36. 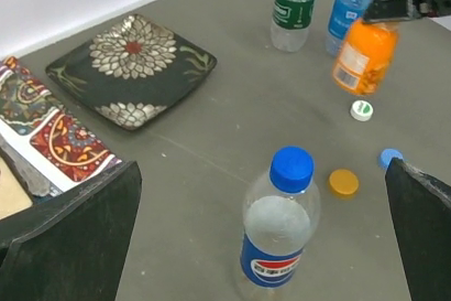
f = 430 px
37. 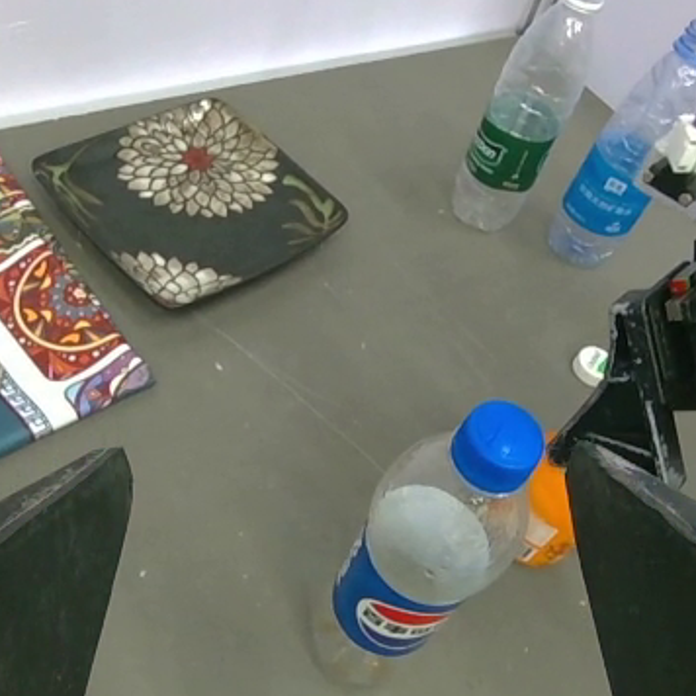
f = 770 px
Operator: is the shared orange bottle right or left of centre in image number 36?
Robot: Right.
